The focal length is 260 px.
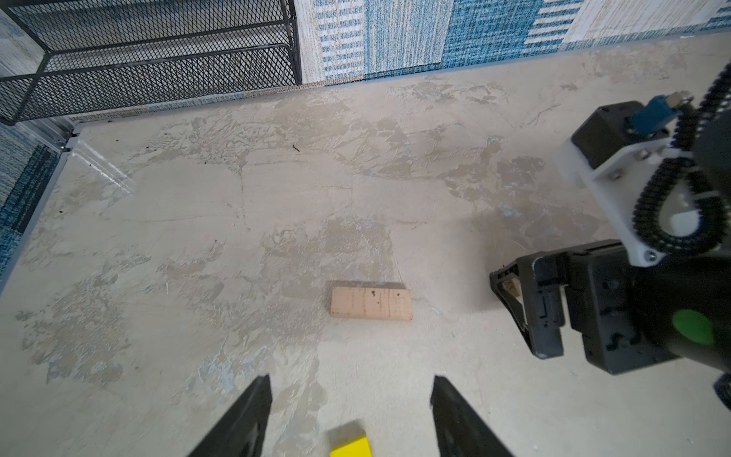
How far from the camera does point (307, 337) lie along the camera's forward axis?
24.2 cm

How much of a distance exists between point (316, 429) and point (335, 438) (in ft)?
0.06

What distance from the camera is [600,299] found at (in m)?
0.15

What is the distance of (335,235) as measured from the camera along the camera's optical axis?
0.29 m

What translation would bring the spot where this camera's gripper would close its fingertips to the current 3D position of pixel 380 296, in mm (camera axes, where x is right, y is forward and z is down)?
(28, 147, 16)

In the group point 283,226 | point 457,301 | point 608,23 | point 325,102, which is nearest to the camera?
point 457,301

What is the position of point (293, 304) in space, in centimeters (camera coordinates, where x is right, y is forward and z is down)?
(-5.8, 25.6, 7.7)

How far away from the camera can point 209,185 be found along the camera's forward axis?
0.33 m

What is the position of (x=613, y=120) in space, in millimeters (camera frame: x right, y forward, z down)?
(155, 151, -55)

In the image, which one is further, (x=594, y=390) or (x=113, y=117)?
(x=113, y=117)

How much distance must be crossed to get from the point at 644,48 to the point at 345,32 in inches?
18.67

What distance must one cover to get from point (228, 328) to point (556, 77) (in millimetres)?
542

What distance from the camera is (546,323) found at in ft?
0.56

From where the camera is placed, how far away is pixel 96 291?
273mm

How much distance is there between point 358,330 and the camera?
0.795ft

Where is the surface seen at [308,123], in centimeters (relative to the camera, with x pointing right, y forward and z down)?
(-6.1, 37.0, -13.1)

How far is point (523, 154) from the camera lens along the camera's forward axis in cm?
32.4

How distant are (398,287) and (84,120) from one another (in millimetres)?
531

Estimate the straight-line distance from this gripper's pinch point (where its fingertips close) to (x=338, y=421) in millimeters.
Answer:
156

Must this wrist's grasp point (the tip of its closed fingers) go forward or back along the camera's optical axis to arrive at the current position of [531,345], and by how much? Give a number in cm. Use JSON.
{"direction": "forward", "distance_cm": 8.2}

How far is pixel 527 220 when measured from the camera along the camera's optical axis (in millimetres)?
282

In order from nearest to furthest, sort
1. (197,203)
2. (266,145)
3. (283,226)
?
(283,226) → (197,203) → (266,145)

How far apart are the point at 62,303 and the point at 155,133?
23.1 cm

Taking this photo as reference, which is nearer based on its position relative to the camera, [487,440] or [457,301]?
[487,440]

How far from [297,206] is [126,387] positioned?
22.2 cm

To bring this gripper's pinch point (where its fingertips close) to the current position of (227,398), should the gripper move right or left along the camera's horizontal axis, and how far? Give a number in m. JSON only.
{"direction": "left", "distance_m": 0.107}

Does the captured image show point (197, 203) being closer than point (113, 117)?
Yes
